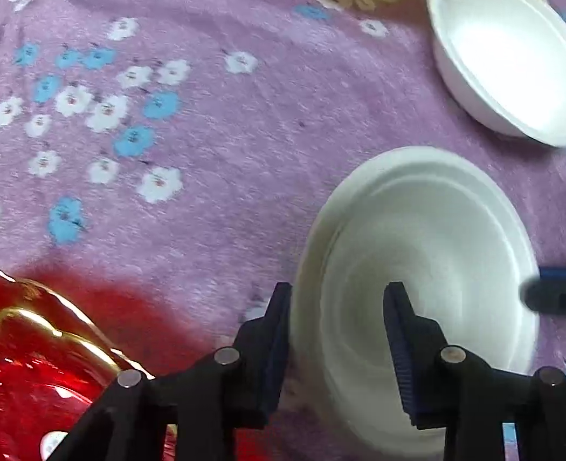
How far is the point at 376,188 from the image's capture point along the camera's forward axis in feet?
0.43

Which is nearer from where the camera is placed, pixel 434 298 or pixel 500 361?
pixel 500 361

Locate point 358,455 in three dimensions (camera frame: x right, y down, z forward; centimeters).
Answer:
(3.2, 11.3, 13.4)

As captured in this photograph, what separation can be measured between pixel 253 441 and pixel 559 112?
28.9 cm

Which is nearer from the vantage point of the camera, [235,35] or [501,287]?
[501,287]

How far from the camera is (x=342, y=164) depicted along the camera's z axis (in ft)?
0.56

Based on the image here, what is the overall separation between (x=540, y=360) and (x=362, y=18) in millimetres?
271

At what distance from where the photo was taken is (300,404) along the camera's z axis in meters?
0.14

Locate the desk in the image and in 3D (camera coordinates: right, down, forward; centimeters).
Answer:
[234,112], at (-2.8, -6.3, 17.1)

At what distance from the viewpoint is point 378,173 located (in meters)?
0.13

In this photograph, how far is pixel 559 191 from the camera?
190 millimetres

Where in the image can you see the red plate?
(7, 371)

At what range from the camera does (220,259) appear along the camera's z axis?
0.15 meters

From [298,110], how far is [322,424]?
0.16 m

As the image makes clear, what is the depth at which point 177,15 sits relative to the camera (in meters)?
0.18

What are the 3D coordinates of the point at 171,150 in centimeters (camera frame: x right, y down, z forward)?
(-5.9, -3.9, 16.1)

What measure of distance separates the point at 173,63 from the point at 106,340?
0.500ft

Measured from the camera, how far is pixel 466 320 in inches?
5.81

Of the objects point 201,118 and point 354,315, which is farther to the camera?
point 201,118
